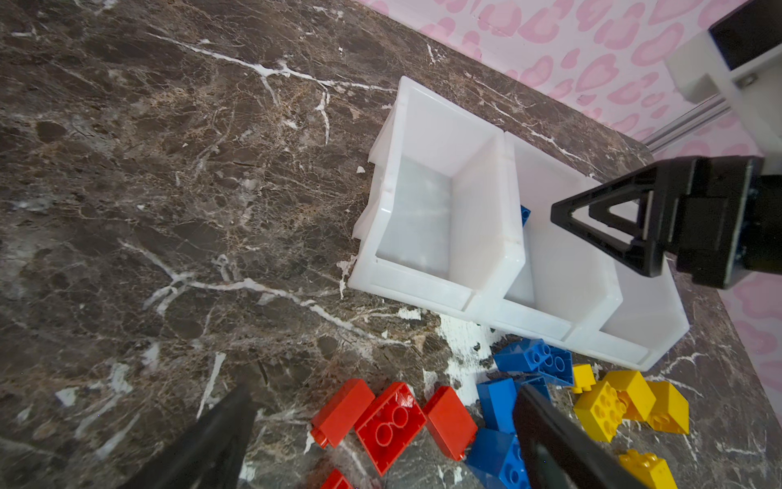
Operator: Is the gripper's fingertip position short of the red lego located at (x=392, y=421) after moving 30 mm forward?
A: Yes
B: No
Robot: A
Operator: Hey, the gripper's getting a bit close to the blue lego located at (x=495, y=462) — which way should it scoot sideways to back off?
A: left
B: right
Robot: A
Operator: With respect to the blue lego located at (x=495, y=462), what is the relative position of the red lego located at (x=392, y=421) along the camera's left/right, up/down and forward/back axes?
A: 79 mm left, then 35 mm up, then 10 mm back
B: 79 mm left, then 35 mm down, then 10 mm back
C: 79 mm right, then 35 mm down, then 10 mm back
D: 79 mm right, then 35 mm up, then 10 mm back
Robot: A
